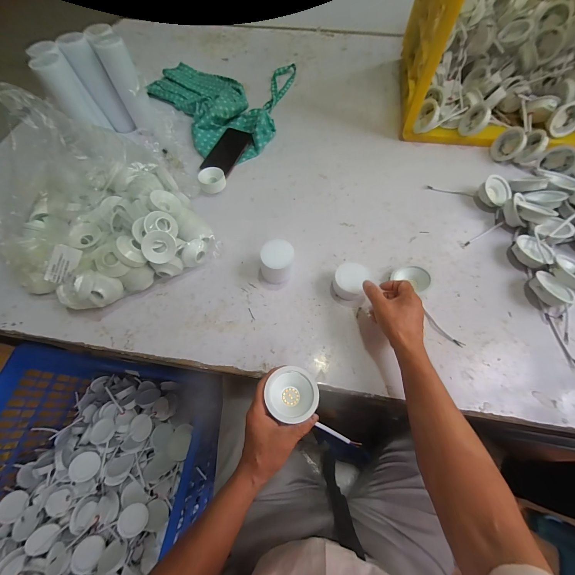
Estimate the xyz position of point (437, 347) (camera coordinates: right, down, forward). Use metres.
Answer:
(0.259, 0.103, 0.455)

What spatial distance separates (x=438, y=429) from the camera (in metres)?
0.318

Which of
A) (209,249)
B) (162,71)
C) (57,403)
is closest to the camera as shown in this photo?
(209,249)

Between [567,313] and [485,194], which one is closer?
[567,313]

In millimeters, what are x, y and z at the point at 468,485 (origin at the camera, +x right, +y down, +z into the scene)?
(195, 214, 285)

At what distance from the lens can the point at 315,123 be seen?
0.725 m

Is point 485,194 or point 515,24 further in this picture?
point 515,24

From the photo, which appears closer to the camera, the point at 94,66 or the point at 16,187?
the point at 16,187

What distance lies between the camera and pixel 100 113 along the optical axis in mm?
663

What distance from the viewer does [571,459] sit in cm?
86.4

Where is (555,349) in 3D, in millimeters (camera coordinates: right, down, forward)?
(454, 106, 447)

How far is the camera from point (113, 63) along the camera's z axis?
583 mm

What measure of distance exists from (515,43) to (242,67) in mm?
752

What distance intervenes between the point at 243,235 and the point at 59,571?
96.6cm

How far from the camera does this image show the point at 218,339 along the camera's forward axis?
47.2 centimetres

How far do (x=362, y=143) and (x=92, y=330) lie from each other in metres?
0.737

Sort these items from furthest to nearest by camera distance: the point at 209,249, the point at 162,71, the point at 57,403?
the point at 57,403 → the point at 162,71 → the point at 209,249

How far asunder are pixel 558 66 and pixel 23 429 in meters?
1.811

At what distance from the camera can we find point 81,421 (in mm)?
913

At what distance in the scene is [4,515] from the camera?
74.2cm

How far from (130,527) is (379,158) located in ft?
3.849

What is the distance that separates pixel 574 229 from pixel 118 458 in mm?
1265

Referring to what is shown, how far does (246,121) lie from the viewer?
2.365 ft
